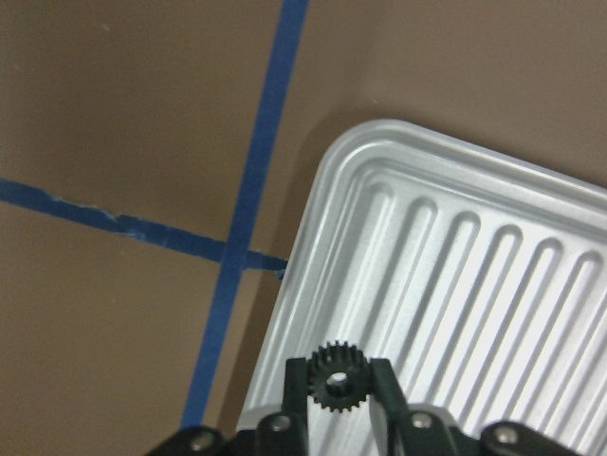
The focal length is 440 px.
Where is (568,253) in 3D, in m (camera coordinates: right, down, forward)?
(0.123, 0.013, 0.207)

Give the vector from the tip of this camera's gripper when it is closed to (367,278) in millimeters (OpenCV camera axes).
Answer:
(17, -35, 47)

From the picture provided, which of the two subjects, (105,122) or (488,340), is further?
(488,340)

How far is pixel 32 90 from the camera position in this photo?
0.185 meters

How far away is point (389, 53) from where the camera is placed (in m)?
0.186

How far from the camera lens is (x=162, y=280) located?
0.206 metres

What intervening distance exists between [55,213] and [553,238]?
229 millimetres

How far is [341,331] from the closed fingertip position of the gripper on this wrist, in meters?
0.054

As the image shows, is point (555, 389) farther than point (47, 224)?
Yes

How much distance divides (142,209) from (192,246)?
2.7cm

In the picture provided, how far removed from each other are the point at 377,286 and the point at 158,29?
0.147 metres

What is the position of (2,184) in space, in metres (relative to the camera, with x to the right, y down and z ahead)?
(-0.136, -0.018, 0.194)

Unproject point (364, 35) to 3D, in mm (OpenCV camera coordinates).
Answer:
(23, -80, 184)

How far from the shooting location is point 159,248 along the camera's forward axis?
0.202 meters

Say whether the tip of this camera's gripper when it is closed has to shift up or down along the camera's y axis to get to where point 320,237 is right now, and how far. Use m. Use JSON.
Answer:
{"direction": "up", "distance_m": 0.054}

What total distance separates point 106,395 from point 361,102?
18.8 cm

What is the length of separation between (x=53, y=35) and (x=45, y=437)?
19.4cm

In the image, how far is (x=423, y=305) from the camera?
0.211 meters

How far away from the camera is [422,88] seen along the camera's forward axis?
0.190 metres

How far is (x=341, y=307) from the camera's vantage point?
0.210 metres

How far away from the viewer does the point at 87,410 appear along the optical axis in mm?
220

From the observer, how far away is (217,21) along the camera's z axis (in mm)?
181

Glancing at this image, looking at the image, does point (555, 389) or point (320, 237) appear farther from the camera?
point (555, 389)

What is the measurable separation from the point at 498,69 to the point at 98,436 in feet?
0.855

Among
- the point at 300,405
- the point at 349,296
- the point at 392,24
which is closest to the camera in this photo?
the point at 300,405

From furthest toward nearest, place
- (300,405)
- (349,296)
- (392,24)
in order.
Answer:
(349,296) → (392,24) → (300,405)

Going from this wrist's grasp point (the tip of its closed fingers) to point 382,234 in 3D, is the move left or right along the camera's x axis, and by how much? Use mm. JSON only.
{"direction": "right", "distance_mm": 23}
